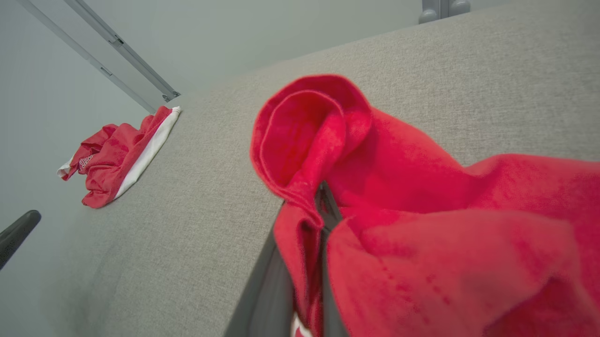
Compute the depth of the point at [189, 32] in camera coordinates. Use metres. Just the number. 0.739
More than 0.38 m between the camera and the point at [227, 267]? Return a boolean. False
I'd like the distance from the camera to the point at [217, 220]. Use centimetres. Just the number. 22.8
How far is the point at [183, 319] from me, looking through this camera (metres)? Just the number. 0.191
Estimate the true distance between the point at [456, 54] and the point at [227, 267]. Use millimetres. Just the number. 285
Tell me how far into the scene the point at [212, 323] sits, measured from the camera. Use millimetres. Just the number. 176
